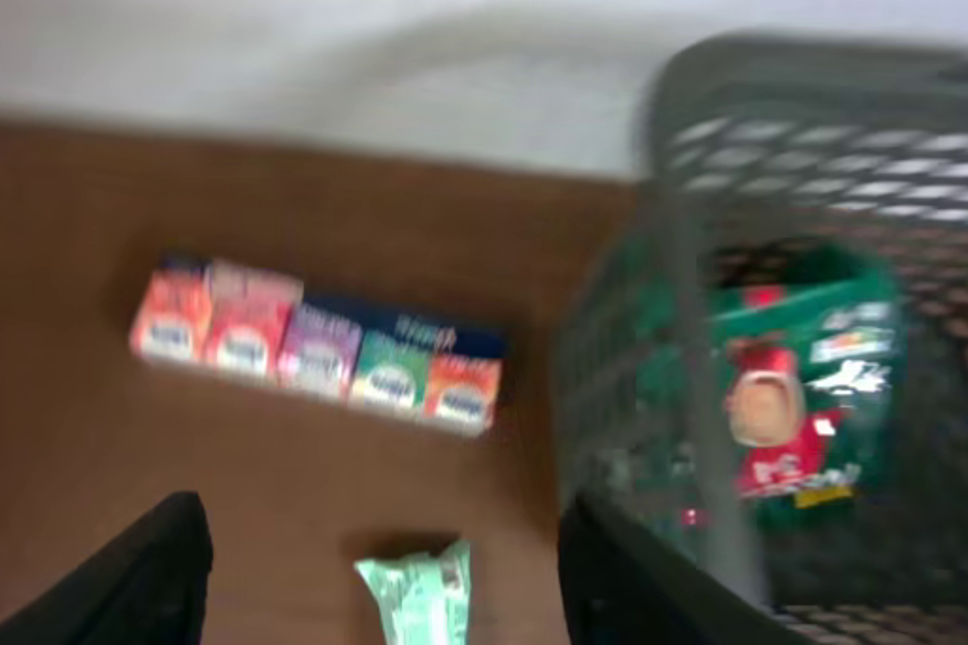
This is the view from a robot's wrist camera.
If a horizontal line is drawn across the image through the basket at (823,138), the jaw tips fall below it.
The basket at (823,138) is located 34.6 cm from the end effector's fingertips.
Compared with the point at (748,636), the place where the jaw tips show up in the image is higher.
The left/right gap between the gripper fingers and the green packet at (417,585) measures 1.5 cm to the right.
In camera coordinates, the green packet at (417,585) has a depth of 41.2 cm.
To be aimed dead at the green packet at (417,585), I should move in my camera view down.
